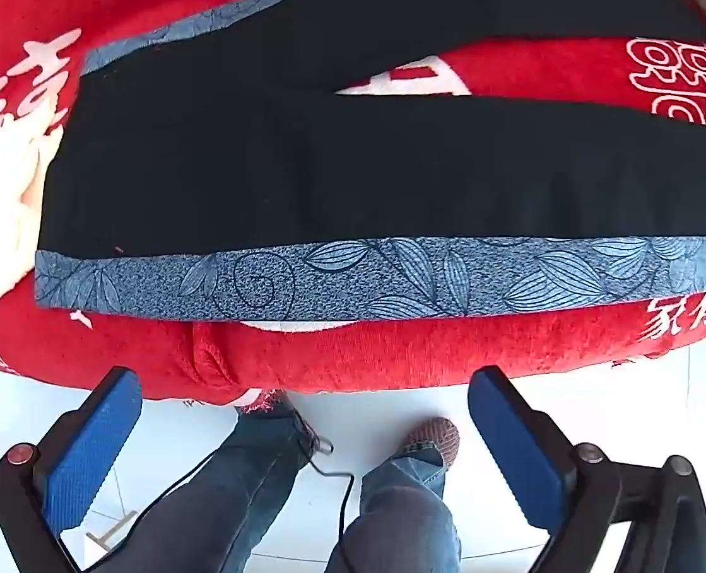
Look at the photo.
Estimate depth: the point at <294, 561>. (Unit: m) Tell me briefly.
Looking through the camera, the point at <294, 561> is about 0.757 m away.
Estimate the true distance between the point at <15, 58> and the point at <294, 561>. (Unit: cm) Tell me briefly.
A string stretched from the point at <15, 58> to the point at <294, 561> would measure 120.5 cm.
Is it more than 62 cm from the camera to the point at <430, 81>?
no
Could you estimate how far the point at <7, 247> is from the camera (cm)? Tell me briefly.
The estimated depth of the point at <7, 247> from the camera is 34.9 cm.
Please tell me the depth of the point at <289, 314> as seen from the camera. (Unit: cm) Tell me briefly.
The range from the camera to the point at <289, 314> is 30.0 cm.
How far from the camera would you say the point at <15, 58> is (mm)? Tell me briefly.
In this image, the depth of the point at <15, 58> is roughly 391 mm.
